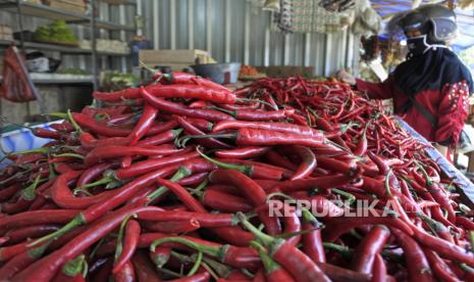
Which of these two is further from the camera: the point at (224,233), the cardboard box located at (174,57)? The cardboard box located at (174,57).
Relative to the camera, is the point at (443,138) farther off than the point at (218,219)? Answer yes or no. Yes.
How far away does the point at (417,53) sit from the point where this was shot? Around 1.57 m.
